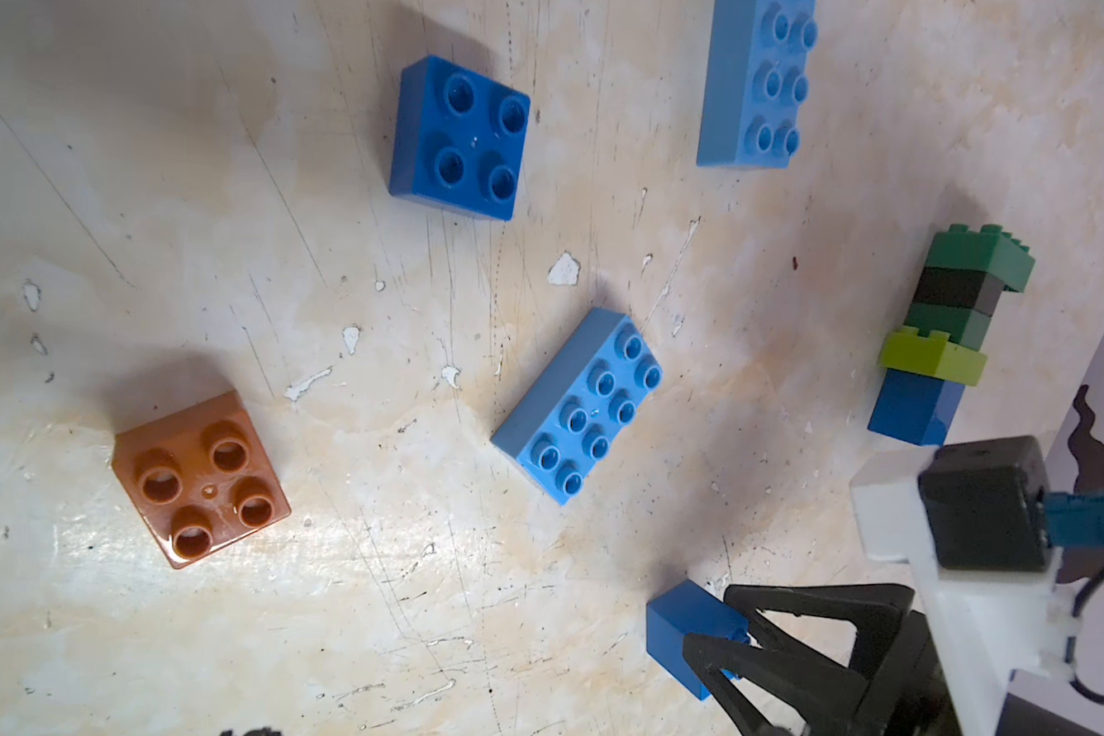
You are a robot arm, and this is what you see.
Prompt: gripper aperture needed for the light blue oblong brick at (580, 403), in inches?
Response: 1.4 in.

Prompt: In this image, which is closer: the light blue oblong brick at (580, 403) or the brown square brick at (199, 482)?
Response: The brown square brick.

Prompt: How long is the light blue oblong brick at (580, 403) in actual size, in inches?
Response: 2.4 in.

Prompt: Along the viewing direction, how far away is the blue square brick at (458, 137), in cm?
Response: 14.7 cm.

